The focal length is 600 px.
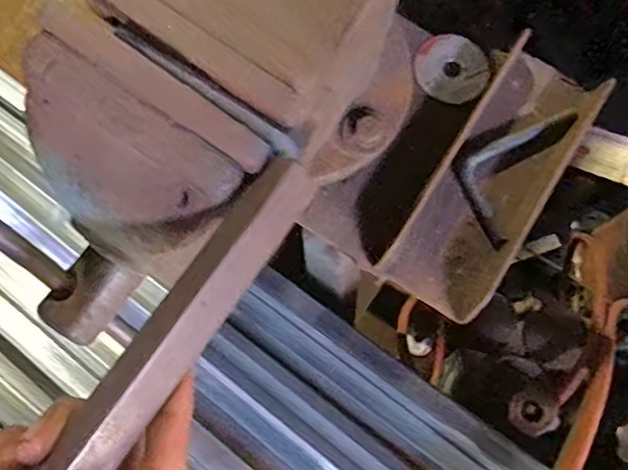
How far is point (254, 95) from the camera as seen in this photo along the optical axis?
0.910ft

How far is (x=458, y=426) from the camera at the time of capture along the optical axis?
551 millimetres

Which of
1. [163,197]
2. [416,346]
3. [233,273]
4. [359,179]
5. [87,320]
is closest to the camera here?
[233,273]

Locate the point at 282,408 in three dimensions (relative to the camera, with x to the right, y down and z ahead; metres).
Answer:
(-0.027, 0.148, 0.507)

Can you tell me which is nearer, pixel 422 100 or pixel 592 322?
pixel 422 100

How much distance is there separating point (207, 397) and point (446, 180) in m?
0.265

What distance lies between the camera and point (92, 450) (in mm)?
231

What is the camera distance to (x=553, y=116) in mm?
491

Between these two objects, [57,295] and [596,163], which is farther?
[596,163]

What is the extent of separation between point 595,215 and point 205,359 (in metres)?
0.916

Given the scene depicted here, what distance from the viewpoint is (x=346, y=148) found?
1.472 feet

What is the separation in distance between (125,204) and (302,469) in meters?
0.304

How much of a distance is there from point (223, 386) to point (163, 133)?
285 mm

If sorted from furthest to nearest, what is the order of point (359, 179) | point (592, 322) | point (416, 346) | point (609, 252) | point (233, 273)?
point (416, 346)
point (609, 252)
point (592, 322)
point (359, 179)
point (233, 273)

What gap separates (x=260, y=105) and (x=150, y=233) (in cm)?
8.5

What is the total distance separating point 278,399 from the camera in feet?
1.667

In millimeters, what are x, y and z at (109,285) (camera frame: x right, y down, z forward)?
(-122, 30, 356)

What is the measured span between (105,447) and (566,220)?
1.100 metres

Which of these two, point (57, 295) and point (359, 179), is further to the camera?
point (359, 179)

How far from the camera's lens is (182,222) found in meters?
0.281

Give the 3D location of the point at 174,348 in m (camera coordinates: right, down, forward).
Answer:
(-0.057, 0.046, 0.243)

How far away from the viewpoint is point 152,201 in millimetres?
287

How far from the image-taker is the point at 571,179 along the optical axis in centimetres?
115.4
